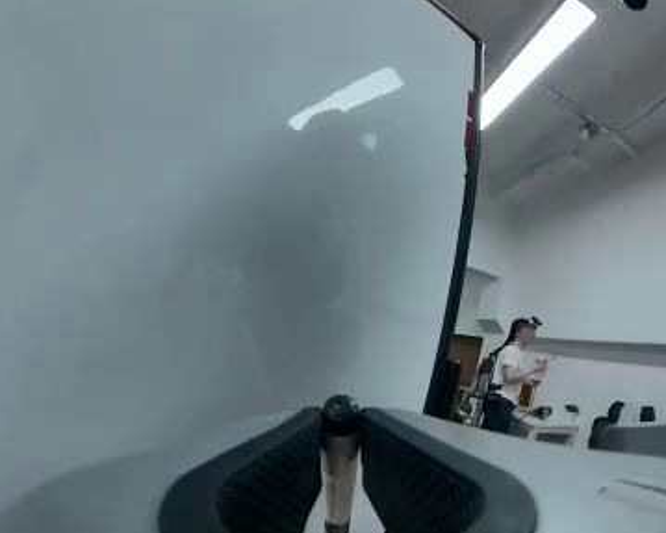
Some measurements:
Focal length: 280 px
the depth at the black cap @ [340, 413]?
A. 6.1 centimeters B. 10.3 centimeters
B
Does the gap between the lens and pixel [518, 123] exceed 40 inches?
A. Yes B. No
A
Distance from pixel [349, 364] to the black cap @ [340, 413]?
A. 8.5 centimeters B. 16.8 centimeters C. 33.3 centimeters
B
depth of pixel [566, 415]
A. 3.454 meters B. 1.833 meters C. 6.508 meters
B
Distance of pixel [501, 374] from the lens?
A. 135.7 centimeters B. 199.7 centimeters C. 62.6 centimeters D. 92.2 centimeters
B
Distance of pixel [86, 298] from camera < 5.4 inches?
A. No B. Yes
A
